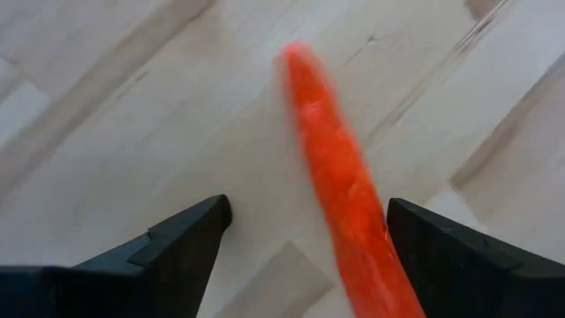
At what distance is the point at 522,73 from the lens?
118mm

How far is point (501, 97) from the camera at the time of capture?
117mm

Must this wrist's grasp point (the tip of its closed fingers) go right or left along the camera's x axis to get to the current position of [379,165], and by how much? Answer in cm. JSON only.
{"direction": "right", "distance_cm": 2.6}

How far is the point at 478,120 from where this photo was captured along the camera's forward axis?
0.382 ft

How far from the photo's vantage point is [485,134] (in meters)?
0.118

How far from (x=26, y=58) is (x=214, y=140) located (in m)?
0.058

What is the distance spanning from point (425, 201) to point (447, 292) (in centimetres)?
4.6

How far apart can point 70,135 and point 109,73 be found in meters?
0.022

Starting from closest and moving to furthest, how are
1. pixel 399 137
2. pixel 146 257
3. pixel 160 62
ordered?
pixel 146 257 → pixel 160 62 → pixel 399 137

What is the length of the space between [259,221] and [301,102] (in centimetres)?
4.4

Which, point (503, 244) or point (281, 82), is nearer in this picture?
point (503, 244)

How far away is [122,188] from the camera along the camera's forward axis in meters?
0.091

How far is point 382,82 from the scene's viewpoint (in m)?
0.106

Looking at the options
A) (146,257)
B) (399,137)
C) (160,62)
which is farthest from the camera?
(399,137)

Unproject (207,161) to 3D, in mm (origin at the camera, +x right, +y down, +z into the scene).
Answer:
(-26, 0, 96)

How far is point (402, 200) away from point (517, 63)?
78 millimetres

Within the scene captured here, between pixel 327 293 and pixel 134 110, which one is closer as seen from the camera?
pixel 134 110

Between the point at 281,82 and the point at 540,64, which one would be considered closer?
the point at 281,82

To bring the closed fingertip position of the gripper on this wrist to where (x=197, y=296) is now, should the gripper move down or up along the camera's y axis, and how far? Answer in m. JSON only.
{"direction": "down", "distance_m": 0.021}

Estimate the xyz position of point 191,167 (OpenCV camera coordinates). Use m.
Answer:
(-0.031, 0.002, 0.095)

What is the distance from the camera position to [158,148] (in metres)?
0.092

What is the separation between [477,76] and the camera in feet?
0.373

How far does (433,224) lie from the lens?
0.081 metres

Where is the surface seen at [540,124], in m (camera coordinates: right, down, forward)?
(0.112, -0.016, 0.123)

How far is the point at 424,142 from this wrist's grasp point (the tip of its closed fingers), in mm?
52

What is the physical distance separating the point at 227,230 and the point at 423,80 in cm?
9.2

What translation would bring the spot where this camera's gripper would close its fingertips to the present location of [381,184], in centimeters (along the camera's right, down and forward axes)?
(2.8, -1.0, 0.1)
